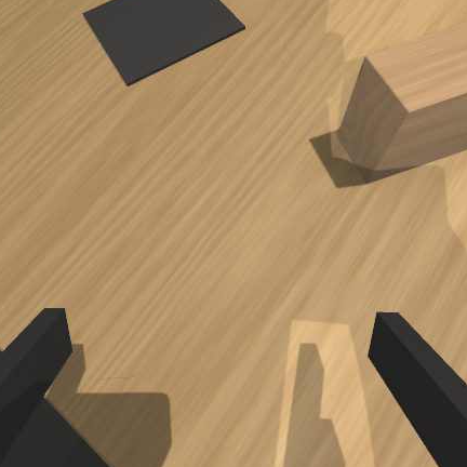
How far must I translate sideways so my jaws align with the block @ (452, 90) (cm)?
Right 10.0 cm
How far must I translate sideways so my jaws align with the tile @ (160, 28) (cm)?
Left 4.9 cm
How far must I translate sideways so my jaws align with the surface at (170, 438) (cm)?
Left 2.2 cm
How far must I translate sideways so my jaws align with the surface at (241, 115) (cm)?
Right 1.4 cm
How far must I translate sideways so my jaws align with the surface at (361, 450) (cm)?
Right 6.3 cm
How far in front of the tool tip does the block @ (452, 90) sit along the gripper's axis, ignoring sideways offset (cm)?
6.0 cm
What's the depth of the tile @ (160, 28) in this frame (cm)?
26.1 cm
